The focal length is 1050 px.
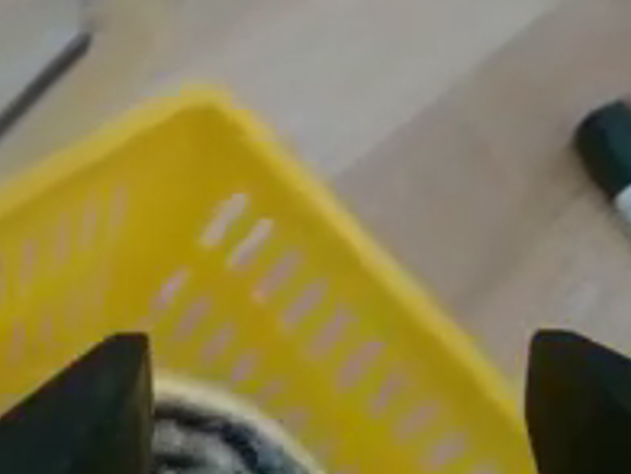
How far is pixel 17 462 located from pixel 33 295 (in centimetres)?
10.2

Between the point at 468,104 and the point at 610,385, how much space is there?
21.4cm

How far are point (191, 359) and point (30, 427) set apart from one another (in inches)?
4.41

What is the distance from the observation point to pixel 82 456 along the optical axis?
0.077 metres

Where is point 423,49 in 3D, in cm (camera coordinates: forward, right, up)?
(30.3, 3.0, 5.4)

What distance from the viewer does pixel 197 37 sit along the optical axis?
26.8 centimetres

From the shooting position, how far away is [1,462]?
7.5cm

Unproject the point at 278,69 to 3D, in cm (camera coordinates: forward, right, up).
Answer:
(27.4, -1.1, 4.4)

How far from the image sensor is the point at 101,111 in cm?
24.2

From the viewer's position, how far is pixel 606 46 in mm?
344

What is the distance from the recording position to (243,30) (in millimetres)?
276

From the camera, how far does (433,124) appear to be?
289 mm

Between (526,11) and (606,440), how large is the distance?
26.4 centimetres

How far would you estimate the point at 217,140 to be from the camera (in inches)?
7.00

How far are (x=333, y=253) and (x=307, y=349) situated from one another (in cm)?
1.9

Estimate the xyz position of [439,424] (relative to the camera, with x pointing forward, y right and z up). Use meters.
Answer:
(0.172, 0.019, -0.030)

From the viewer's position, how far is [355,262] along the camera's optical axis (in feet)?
0.561
